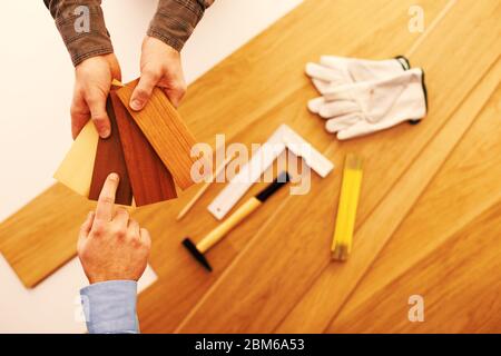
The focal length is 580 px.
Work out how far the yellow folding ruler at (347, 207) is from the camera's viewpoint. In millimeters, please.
1245 millimeters

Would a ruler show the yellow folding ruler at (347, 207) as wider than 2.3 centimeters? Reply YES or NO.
YES

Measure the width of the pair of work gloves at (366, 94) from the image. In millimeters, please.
164 millimeters

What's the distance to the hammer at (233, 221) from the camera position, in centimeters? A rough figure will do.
124 centimeters

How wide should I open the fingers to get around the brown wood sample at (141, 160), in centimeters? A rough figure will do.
6 centimeters

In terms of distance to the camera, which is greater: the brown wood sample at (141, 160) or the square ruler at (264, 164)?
the square ruler

